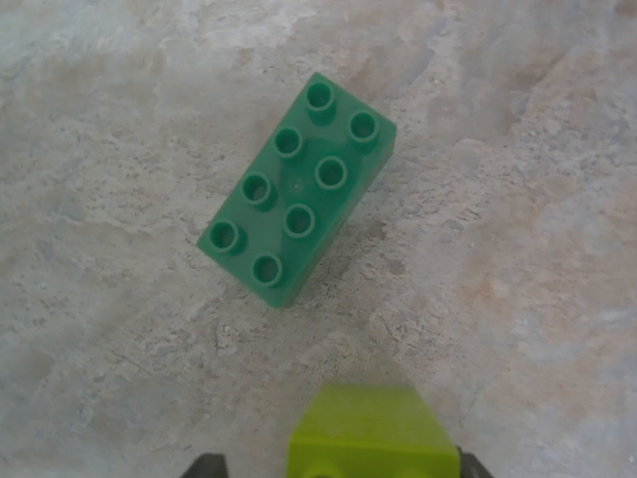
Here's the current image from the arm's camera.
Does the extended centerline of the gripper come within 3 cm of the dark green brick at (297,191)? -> No.
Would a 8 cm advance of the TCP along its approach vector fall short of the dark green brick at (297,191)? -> No.
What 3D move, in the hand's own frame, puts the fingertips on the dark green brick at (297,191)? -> 1.2 cm to the left, 5.1 cm up and 4.3 cm forward.
